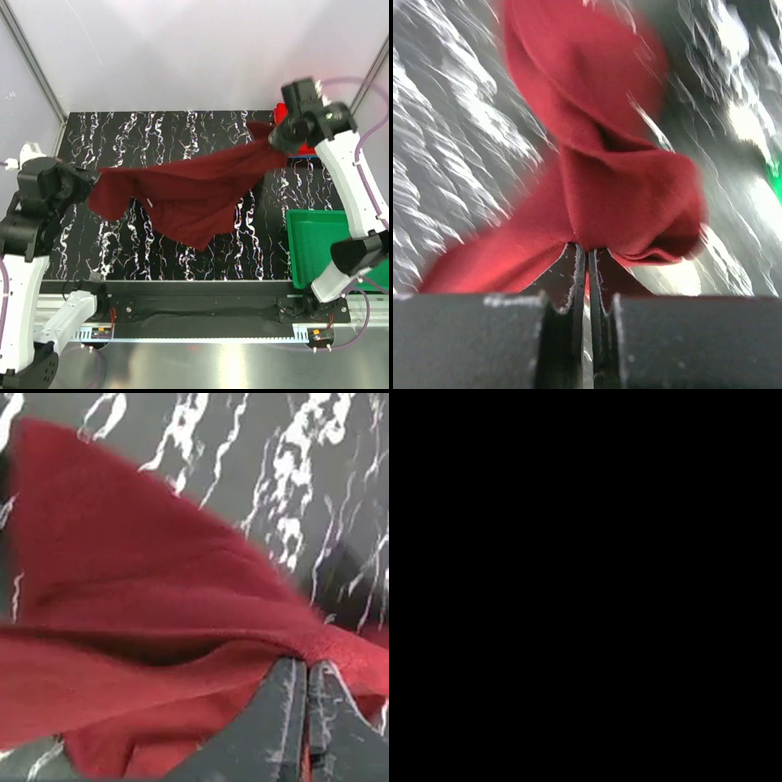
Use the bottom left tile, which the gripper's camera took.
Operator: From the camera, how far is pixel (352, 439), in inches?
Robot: 25.1 in.
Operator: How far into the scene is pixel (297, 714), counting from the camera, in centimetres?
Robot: 10.8 cm.
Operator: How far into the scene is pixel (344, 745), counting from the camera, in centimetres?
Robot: 9.2 cm.
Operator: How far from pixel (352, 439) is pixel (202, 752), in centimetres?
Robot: 58.8 cm.
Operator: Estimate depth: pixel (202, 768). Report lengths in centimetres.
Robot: 8.7 cm.
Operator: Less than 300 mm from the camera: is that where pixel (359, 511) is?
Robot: Nope.
